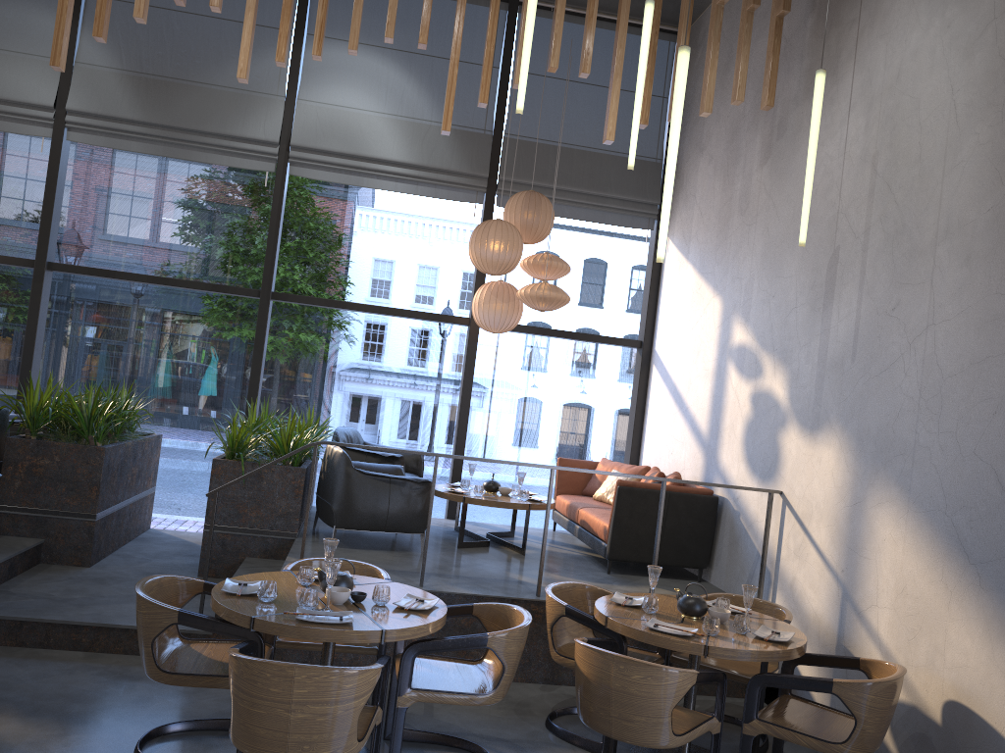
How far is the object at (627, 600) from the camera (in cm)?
476.7
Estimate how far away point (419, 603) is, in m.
4.117
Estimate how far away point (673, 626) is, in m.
4.229
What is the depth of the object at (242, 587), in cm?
402.8
